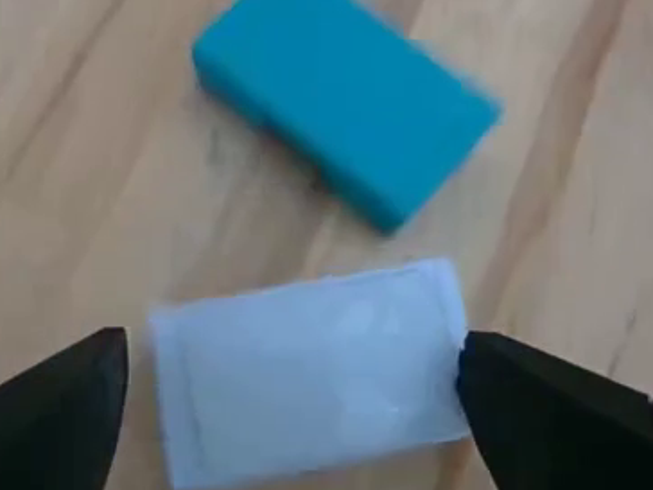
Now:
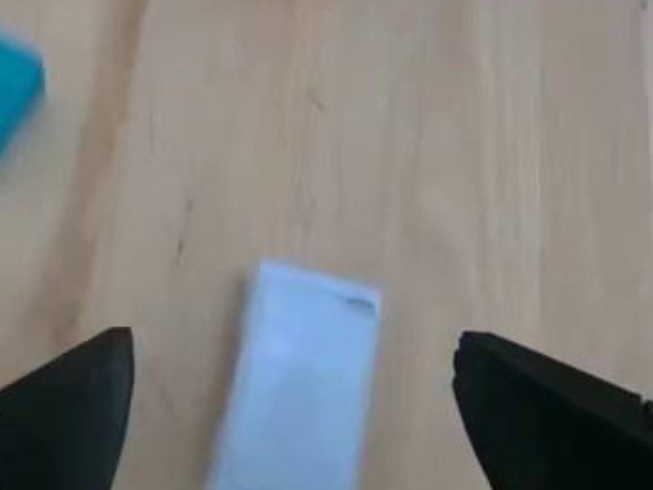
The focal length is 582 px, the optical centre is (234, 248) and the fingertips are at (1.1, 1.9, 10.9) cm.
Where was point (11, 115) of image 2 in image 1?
[450, 168]
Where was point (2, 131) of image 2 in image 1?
[435, 184]
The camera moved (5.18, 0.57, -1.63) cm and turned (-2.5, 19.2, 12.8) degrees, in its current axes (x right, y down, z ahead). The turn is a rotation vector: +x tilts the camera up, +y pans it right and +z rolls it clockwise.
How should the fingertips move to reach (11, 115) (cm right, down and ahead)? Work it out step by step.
In image 1: (450, 168)
Lens distortion: small
With the camera's turn undone = (450, 168) rotated by (2.5, -19.2, -12.8) degrees = (224, 125)
Parallax in x = 224 - 11 = 213 px
Pixels from centre = 224 - 234 = -10 px
Depth = (focal length * move right - pixels from centre * move ahead) / parallax = (582 * 5.18 - (-10) * (-1.63)) / 213 = (3014.76 - 16.3) / 213 = 2998.46 / 213 = 14.1 cm
Right of the camera = (x - centre x) * depth / focal length = (11 - 234) * 14.1 / 582 = -5.4 cm
Down from the camera = (y - centre y) * depth / focal length = (115 - 248) * 14.1 / 582 = -3.2 cm
Offset = (right, down, depth) - fingertips = (-5.4, -3.2, 14.1) - (1.1, 1.9, 10.9) = (-6.5, -5.1, 3.2) cm
Between the fingers? no
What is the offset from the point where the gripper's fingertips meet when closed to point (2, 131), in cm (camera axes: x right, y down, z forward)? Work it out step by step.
In image 1: (435, 184)
Lens distortion: small
With the camera's turn undone = (435, 184) rotated by (2.5, -19.2, -12.8) degrees = (214, 142)
Parallax in x = 214 - 2 = 212 px
Pixels from centre = 214 - 234 = -20 px
Depth = (focal length * move right - pixels from centre * move ahead) / parallax = (582 * 5.18 - (-20) * (-1.63)) / 212 = (3014.76 - 32.6) / 212 = 2982.16 / 212 = 14.1 cm
Right of the camera = (x - centre x) * depth / focal length = (2 - 234) * 14.1 / 582 = -5.6 cm
Down from the camera = (y - centre y) * depth / focal length = (131 - 248) * 14.1 / 582 = -2.8 cm
Offset = (right, down, depth) - fingertips = (-5.6, -2.8, 14.1) - (1.1, 1.9, 10.9) = (-6.7, -4.7, 3.2) cm
Between the fingers? no
